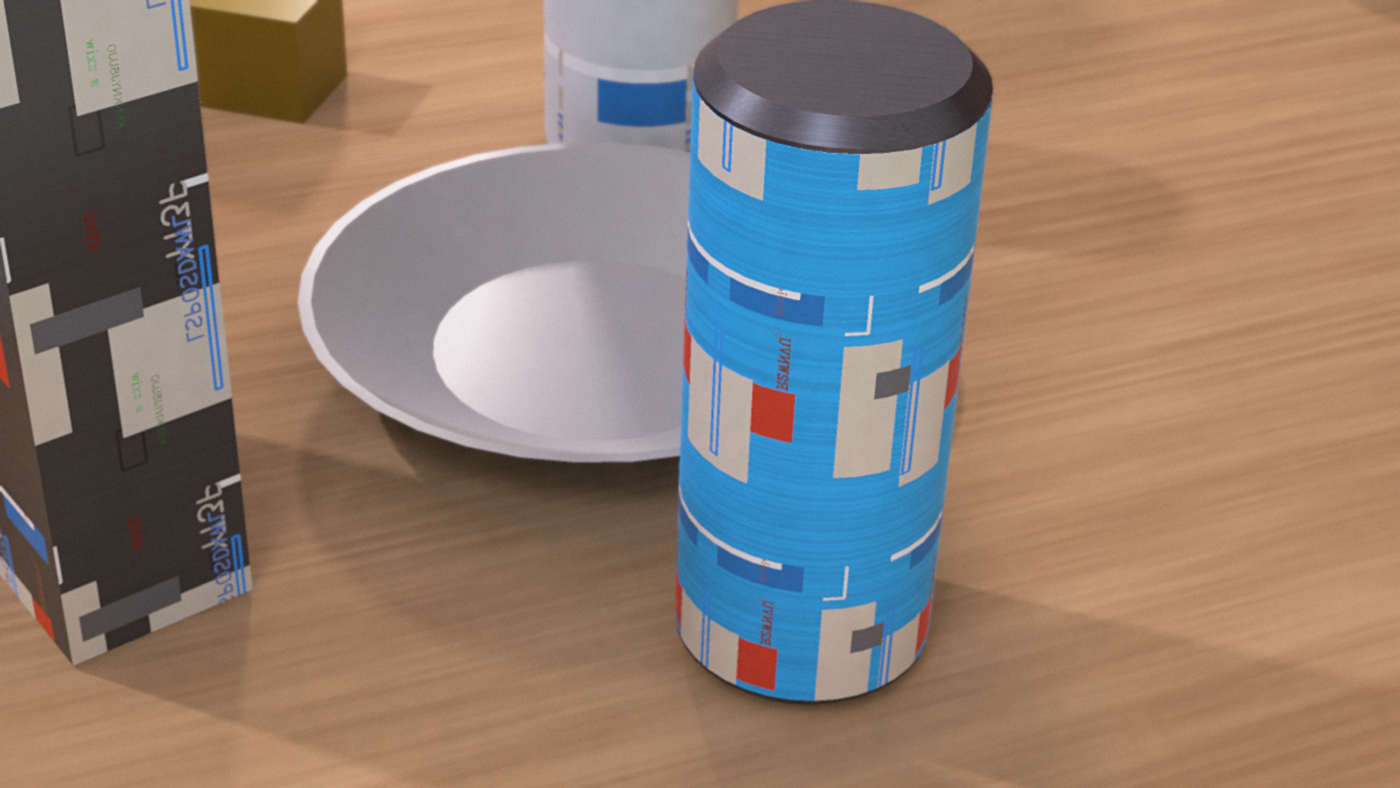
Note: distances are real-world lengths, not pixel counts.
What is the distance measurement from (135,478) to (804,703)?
0.140 m

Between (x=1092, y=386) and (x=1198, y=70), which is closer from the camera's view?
(x=1092, y=386)

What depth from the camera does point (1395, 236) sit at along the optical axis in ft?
2.013

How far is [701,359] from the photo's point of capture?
0.418 meters

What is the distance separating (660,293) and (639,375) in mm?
37

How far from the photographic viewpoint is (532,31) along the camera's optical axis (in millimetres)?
698

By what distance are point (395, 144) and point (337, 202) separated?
0.115 feet

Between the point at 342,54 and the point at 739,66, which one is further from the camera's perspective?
the point at 342,54

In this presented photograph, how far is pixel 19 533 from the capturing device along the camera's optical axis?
0.454 meters

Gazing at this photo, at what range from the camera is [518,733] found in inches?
17.53

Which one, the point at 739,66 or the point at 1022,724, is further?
the point at 1022,724

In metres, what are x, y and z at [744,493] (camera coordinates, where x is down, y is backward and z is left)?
(0.019, -0.424, -0.008)

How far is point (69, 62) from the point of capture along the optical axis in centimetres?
38.9

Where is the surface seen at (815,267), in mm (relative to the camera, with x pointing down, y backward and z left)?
(-22, -390, -20)

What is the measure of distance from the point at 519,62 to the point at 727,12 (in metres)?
0.100

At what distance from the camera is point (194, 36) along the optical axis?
0.638 meters

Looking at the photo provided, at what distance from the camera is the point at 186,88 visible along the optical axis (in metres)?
0.407

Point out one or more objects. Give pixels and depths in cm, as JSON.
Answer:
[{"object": "cube", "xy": [268, 55], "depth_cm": 63.5}]
